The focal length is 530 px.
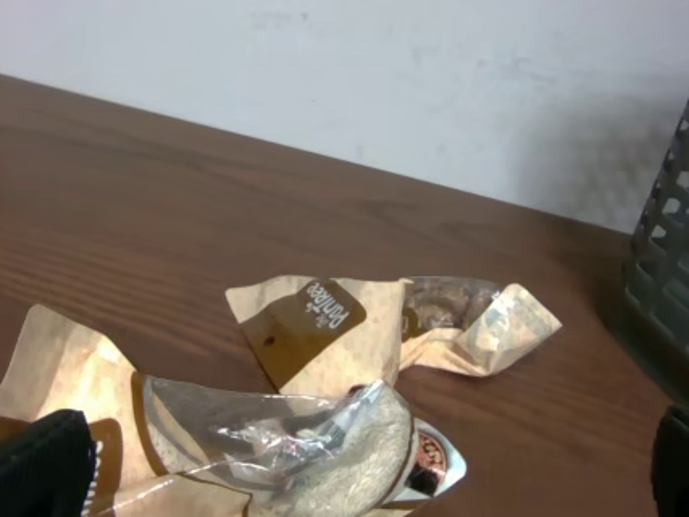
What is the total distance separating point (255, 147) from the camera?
59.5 centimetres

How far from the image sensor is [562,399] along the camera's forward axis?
0.353 meters

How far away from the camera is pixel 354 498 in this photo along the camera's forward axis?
22.9 centimetres

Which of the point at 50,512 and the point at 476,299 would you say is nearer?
the point at 50,512

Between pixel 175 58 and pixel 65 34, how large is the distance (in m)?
0.133

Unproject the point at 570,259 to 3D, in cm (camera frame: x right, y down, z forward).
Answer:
(22.6, 0.1, 52.6)

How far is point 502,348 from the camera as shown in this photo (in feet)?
1.062

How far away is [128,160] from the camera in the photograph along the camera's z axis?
1.668 ft

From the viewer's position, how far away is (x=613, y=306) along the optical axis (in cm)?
46.8

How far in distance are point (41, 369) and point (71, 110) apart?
0.460 meters

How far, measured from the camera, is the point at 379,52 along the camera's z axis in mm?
550

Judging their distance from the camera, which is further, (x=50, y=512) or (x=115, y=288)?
(x=115, y=288)

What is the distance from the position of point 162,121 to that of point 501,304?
17.94 inches

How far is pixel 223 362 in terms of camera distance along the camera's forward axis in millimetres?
321

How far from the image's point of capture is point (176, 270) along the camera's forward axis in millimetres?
386

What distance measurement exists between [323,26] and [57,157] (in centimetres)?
29.4

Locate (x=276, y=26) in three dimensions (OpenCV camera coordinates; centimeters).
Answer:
(-7.2, -24.6, 55.3)

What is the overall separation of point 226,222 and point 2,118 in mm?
283

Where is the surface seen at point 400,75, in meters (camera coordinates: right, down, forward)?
(0.060, -0.195, 0.558)

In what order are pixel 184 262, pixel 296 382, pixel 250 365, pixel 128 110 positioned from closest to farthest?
pixel 296 382 → pixel 250 365 → pixel 184 262 → pixel 128 110

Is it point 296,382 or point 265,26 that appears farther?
point 265,26

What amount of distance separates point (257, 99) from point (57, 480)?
55.8 centimetres

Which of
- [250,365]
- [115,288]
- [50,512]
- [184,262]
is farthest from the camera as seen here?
[184,262]
